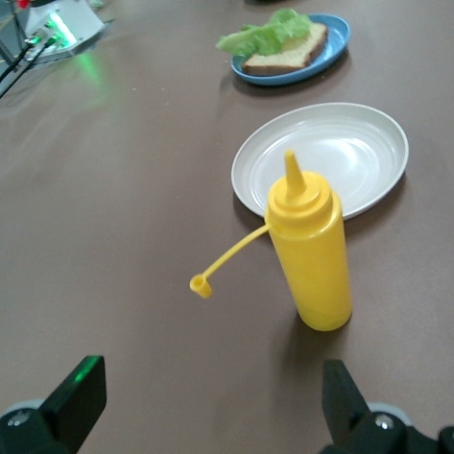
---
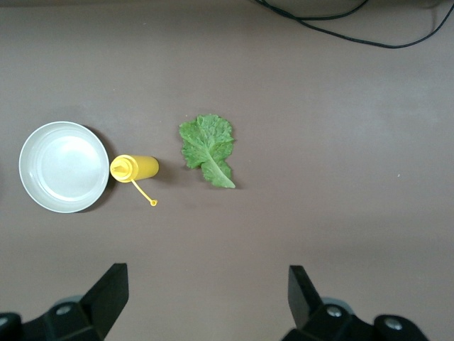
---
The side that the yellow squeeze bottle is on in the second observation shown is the left.
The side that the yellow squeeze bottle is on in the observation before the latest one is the right.
